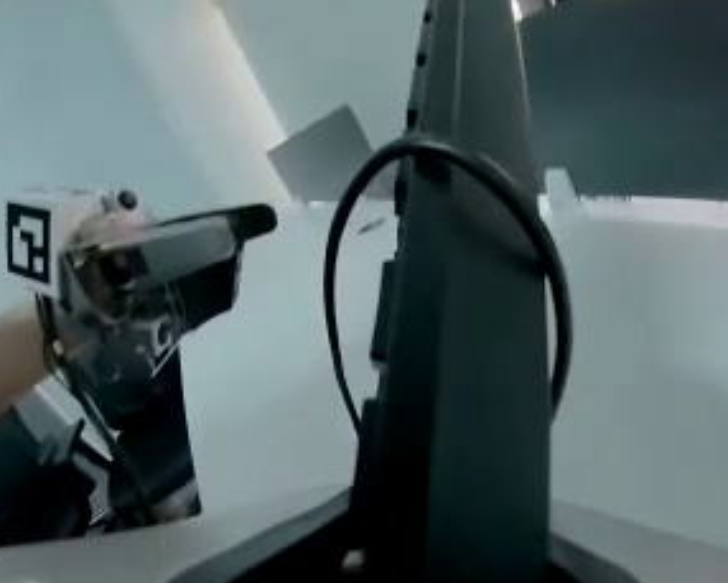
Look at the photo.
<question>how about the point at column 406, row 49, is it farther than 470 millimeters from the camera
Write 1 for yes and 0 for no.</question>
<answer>1</answer>
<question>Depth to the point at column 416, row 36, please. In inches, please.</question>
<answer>approx. 28.3 inches</answer>
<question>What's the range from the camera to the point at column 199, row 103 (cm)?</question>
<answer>approx. 150.4 centimeters</answer>
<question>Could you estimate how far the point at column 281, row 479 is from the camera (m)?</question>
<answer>approx. 0.336 meters</answer>
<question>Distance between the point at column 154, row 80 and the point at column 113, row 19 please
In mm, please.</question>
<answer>approx. 307 millimeters</answer>
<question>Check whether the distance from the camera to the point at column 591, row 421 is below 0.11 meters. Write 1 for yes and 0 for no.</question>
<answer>0</answer>
